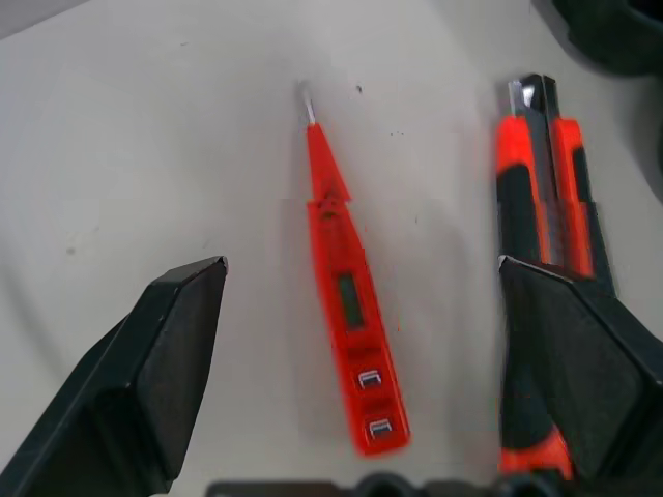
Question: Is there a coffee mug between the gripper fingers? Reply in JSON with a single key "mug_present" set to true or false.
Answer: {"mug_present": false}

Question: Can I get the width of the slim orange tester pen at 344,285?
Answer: approximately 0.017 m

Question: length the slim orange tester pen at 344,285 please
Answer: approximately 0.109 m

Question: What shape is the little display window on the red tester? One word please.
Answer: Rectangular

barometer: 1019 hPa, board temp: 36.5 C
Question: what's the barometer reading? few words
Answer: 1019 hPa

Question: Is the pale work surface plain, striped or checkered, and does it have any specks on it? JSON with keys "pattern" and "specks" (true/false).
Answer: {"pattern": "plain", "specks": true}

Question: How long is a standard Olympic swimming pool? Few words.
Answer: 50 metres

